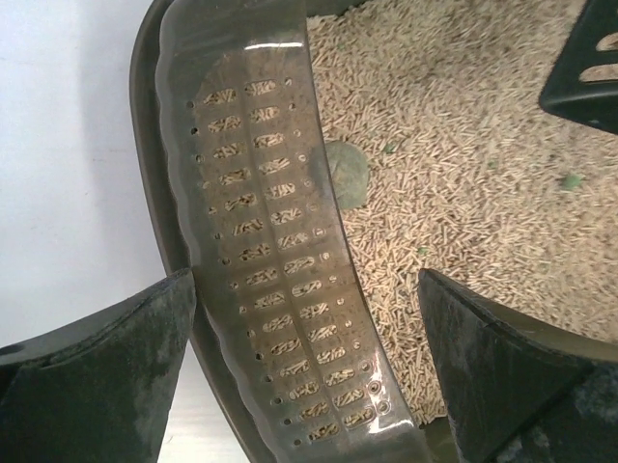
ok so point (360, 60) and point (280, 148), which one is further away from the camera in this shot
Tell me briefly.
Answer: Checking point (360, 60) against point (280, 148), the farther from the camera turns out to be point (360, 60).
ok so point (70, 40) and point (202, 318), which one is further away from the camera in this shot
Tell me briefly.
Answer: Checking point (70, 40) against point (202, 318), the farther from the camera turns out to be point (70, 40).
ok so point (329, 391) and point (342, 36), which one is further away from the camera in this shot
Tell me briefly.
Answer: Checking point (329, 391) against point (342, 36), the farther from the camera turns out to be point (342, 36).
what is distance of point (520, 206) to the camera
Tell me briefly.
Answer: The z-distance from the camera to point (520, 206) is 21.3 cm.
